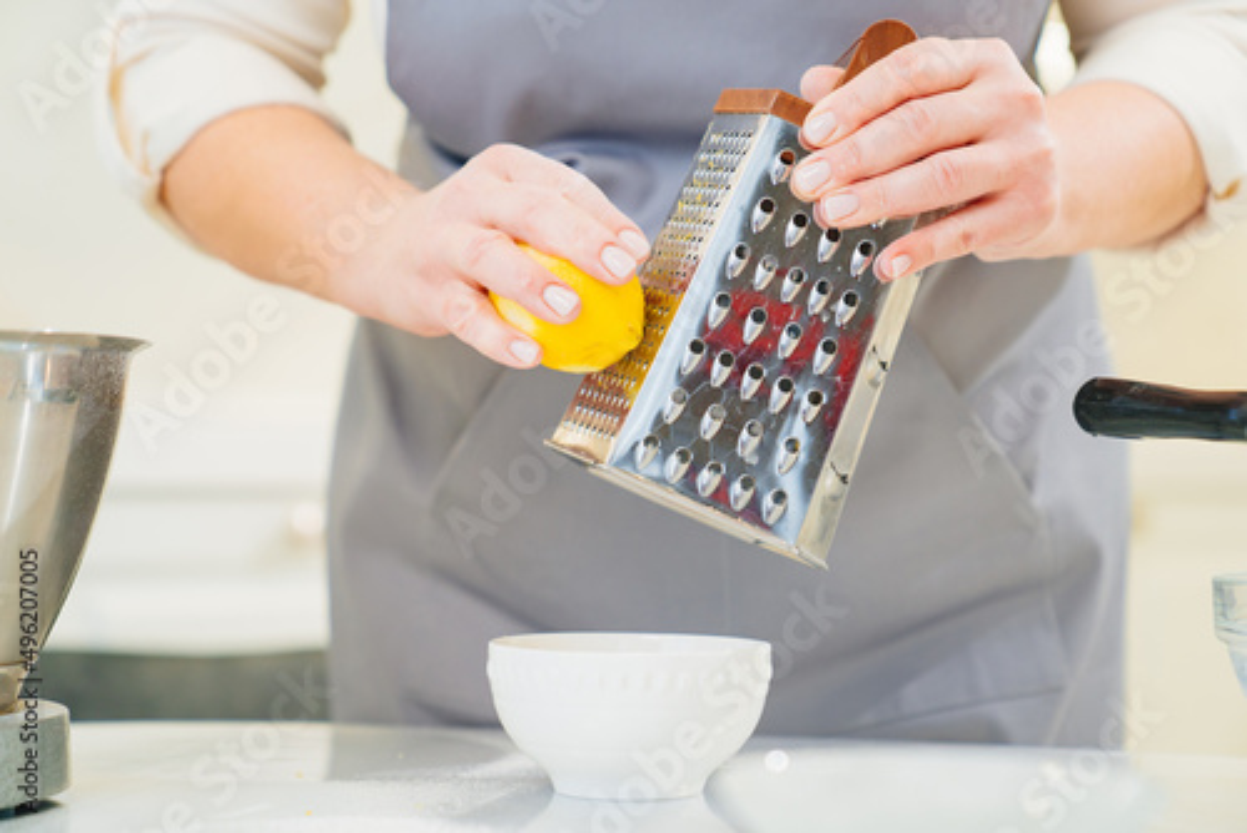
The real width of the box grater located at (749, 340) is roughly 108 mm.
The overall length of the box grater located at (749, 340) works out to 236 mm.
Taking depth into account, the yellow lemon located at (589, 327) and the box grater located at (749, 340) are 72 mm apart.
